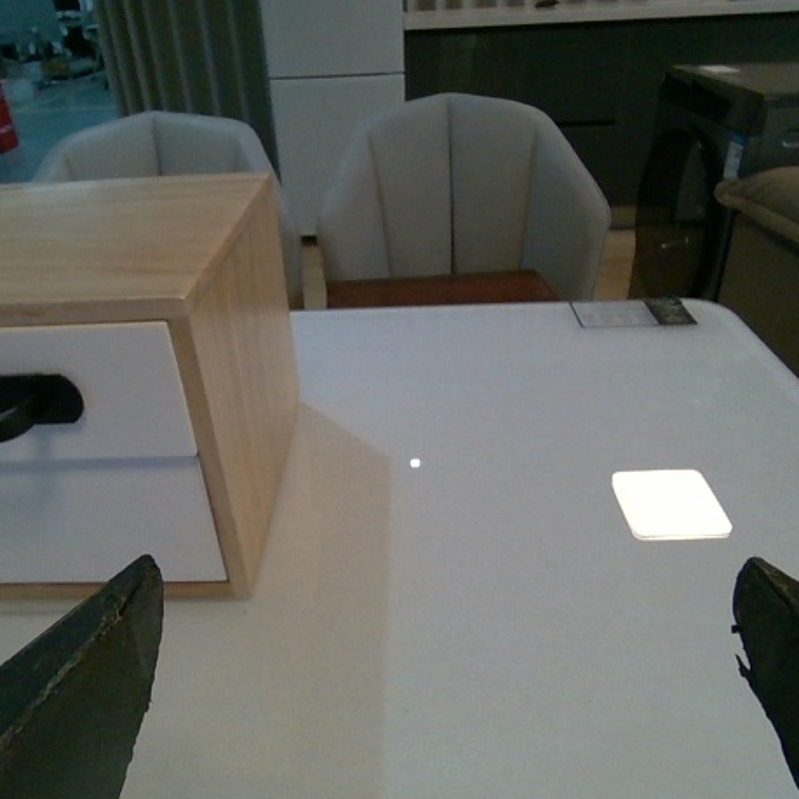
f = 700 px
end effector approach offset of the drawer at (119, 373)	24 cm
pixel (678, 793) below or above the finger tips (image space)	Below
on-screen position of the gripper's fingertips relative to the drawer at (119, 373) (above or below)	Below
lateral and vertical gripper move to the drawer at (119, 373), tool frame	Left by 15 cm / down by 8 cm
